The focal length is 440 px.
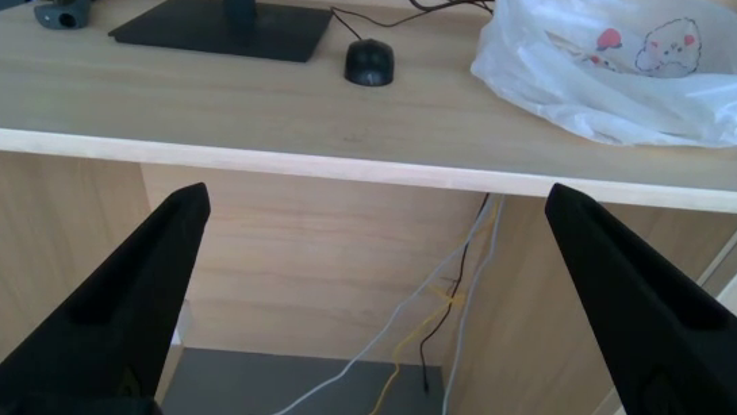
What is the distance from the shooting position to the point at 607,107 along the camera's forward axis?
38.4cm

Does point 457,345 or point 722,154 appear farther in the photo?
point 457,345

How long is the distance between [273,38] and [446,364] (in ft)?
3.208

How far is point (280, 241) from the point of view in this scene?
1022 millimetres

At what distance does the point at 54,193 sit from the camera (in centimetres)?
64.9

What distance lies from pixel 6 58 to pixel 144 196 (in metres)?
0.528

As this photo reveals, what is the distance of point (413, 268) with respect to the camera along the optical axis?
1.055 metres

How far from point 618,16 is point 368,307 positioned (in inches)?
32.29

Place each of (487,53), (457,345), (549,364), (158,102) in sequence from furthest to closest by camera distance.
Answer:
(457,345), (549,364), (487,53), (158,102)

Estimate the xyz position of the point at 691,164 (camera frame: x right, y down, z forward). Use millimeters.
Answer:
(267, -36, 379)

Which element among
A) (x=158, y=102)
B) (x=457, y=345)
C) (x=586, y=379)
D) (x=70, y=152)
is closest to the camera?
(x=70, y=152)

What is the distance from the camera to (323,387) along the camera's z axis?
1193 mm

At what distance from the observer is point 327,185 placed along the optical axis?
929mm

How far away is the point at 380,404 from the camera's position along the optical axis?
1.174 metres

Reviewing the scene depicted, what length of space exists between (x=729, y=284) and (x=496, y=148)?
0.827 ft

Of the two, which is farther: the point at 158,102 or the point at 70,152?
the point at 158,102

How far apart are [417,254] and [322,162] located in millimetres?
729

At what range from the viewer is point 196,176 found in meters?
0.916

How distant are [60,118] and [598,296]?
0.385m

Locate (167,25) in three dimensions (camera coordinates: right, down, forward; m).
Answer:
(-0.244, -0.221, 0.531)

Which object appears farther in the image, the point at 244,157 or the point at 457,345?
the point at 457,345

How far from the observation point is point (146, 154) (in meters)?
0.324

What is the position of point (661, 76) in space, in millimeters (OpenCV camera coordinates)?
(351, -157, 547)
